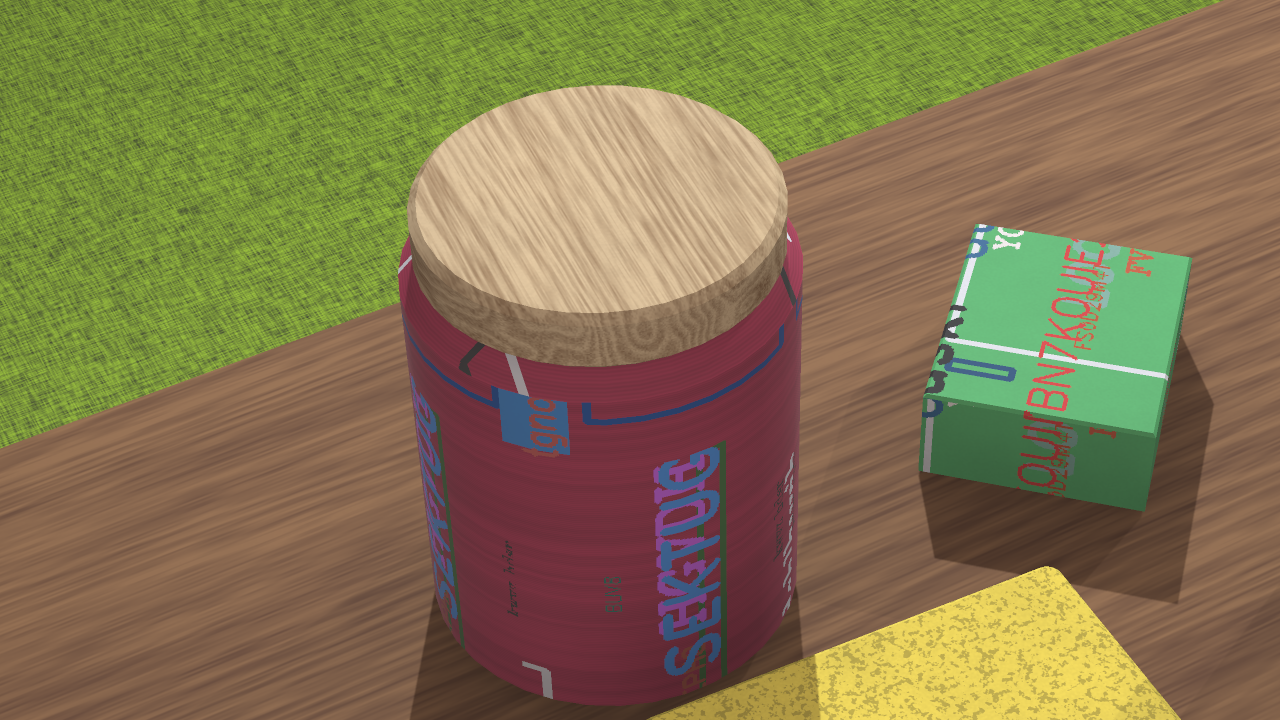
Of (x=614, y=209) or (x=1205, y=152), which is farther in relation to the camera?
(x=1205, y=152)

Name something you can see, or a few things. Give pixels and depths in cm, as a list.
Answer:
- box (1055, 366): 64.4 cm

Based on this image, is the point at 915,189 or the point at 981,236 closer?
the point at 981,236

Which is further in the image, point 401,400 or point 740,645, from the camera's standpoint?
point 401,400

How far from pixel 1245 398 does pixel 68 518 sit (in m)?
0.31

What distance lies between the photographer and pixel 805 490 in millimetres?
653

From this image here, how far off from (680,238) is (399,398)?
16.8cm

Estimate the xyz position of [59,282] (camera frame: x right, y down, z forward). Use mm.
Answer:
(-479, -64, 2096)

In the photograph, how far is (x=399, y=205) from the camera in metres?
2.16

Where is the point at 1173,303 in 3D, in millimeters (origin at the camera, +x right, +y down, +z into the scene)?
(139, -15, 661)

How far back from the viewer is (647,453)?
0.54 meters

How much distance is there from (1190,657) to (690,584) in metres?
0.13

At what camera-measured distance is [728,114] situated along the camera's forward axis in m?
2.24

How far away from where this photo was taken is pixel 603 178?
0.55 metres

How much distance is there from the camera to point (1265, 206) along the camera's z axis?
732 millimetres

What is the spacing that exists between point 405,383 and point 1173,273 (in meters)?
0.21

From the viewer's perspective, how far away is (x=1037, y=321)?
2.156 feet

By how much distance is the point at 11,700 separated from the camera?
1.995ft
